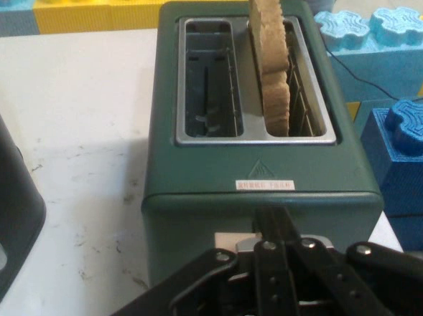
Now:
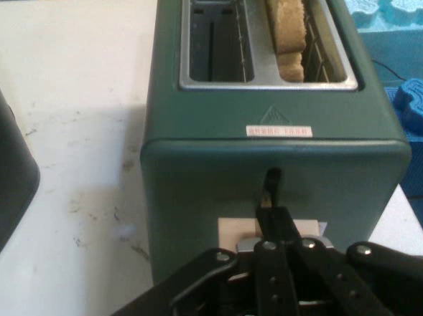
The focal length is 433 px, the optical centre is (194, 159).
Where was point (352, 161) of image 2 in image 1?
[331, 211]
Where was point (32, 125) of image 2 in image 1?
[38, 160]
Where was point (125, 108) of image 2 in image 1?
[125, 142]
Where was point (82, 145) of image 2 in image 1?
[85, 180]
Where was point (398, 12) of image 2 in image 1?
[388, 33]
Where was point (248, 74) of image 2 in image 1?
[238, 127]
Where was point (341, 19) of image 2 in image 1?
[322, 71]
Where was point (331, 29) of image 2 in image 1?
[313, 82]
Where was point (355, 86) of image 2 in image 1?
[334, 139]
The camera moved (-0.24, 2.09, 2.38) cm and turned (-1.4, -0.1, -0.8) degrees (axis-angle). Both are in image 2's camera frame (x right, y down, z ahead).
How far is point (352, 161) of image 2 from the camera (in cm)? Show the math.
In image 1: (331, 211)
Lens distortion: small
Corrected for the turn = (331, 211) rotated by (1.4, 0.1, 0.8) degrees = (331, 202)
Shift in y = 202 - 161 = 41 px
Pixels from centre = 202 - 159 = 43 px
Depth = (focal length * move down - pixels from centre * move ahead) / shift = (433 * 2.09 - 43 * 2.38) / 41 = (904.97 - 102.34) / 41 = 802.63 / 41 = 19.6 cm
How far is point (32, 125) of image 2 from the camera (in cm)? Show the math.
In image 1: (38, 160)
Lens distortion: small
Corrected for the turn = (38, 160) rotated by (1.4, 0.1, 0.8) degrees = (39, 147)
Shift in y = 147 - 125 = 22 px
Pixels from centre = 147 - 159 = -12 px
Depth = (focal length * move down - pixels from centre * move ahead) / shift = (433 * 2.09 - (-12) * 2.38) / 22 = (904.97 - (-28.56)) / 22 = 933.53 / 22 = 42.4 cm
